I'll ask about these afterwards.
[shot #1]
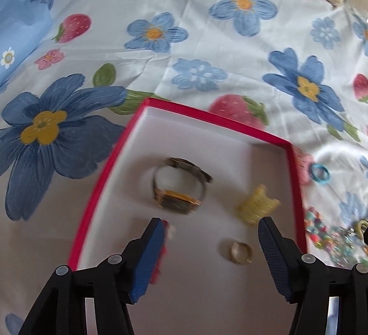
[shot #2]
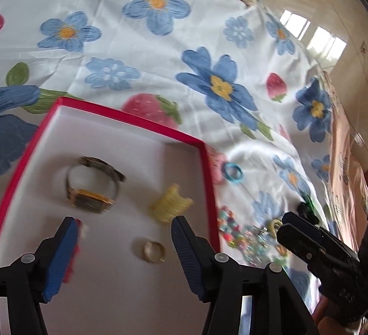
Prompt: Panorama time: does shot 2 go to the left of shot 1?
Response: no

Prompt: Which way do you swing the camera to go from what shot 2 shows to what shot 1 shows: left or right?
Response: left

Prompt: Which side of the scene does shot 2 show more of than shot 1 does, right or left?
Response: right

